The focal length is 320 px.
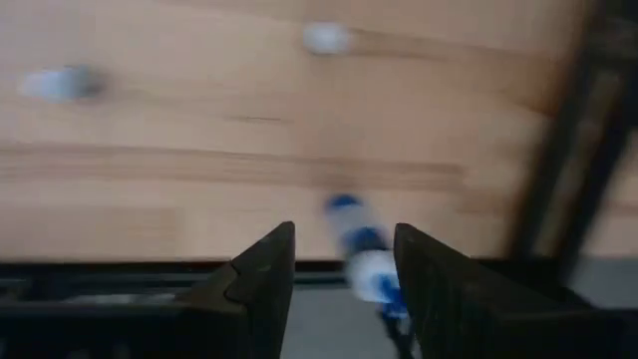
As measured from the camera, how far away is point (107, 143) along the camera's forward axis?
0.222m

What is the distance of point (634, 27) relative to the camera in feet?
0.819

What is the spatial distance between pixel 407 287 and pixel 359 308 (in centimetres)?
23.9

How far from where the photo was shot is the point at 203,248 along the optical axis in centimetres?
26.4

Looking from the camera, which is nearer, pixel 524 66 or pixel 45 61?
pixel 45 61

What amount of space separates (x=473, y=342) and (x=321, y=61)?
0.674 feet

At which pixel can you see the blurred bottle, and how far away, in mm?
(360,252), 215 mm

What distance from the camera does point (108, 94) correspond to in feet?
0.695

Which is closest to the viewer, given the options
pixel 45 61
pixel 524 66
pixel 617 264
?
pixel 45 61

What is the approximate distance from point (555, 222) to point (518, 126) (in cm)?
11.0

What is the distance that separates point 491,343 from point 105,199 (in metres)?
0.257

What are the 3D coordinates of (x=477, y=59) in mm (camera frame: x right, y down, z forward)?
(128, -95, 256)

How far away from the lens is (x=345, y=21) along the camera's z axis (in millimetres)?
226

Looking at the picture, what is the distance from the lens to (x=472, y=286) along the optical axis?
0.067 metres

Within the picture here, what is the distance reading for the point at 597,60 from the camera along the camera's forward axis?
0.254 metres

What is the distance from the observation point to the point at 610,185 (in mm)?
310

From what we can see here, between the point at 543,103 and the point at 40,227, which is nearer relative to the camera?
the point at 40,227

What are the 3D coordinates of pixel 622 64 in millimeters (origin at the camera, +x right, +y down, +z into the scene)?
(249, -93, 261)
